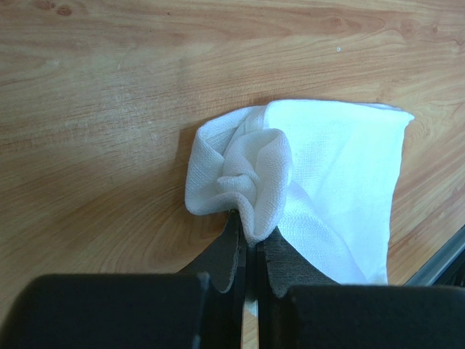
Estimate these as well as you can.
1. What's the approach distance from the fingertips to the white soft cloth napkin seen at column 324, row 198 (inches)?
1.5 in
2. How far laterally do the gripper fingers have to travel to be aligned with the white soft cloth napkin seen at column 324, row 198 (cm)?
4.5 cm right
